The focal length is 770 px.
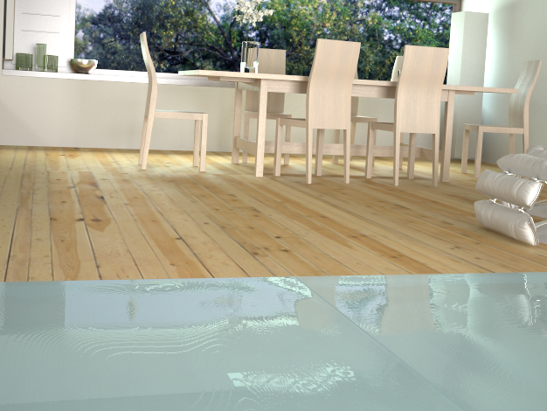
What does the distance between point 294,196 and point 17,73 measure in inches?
139

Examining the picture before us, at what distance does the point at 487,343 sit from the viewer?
83.6 inches

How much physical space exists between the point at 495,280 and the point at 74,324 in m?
1.54

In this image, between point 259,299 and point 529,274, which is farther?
point 529,274

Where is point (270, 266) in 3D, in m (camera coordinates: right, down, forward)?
(-0.01, 0.22, 2.88)

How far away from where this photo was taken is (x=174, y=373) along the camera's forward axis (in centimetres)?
178

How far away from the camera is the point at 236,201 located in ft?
14.5

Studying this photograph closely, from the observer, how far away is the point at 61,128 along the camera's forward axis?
23.7 feet

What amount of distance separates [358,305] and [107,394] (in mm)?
989

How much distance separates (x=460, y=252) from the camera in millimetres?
3337

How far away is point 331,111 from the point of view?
18.1ft

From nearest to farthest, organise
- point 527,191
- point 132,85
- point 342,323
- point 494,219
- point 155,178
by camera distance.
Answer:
point 342,323, point 527,191, point 494,219, point 155,178, point 132,85

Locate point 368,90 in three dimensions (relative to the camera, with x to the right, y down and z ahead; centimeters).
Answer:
(72, -87, 580)

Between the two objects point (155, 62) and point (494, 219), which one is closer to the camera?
point (494, 219)

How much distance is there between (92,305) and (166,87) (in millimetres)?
5383

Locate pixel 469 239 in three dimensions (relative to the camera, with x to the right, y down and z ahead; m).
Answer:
(0.92, 0.16, 3.66)

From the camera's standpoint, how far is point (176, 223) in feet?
11.9

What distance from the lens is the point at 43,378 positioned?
5.61ft

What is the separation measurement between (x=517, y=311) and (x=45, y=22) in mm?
6104

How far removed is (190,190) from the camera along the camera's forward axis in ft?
15.7

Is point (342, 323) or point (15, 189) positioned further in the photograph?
point (15, 189)

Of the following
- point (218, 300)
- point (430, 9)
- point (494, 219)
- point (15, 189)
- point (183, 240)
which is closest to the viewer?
point (218, 300)

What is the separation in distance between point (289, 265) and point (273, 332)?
81cm
